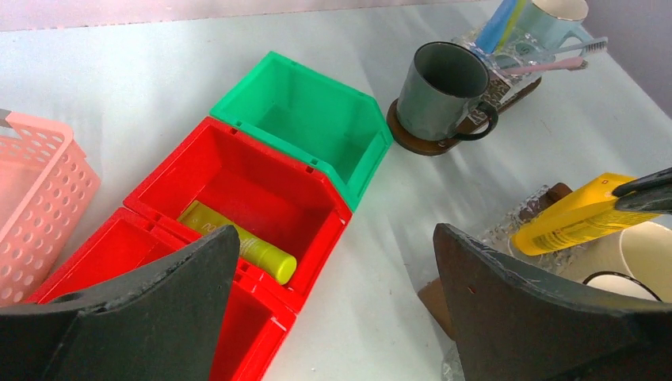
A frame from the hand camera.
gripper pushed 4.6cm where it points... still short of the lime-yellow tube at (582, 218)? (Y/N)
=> Y
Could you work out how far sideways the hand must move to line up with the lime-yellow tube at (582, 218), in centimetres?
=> 18.6cm to the right or so.
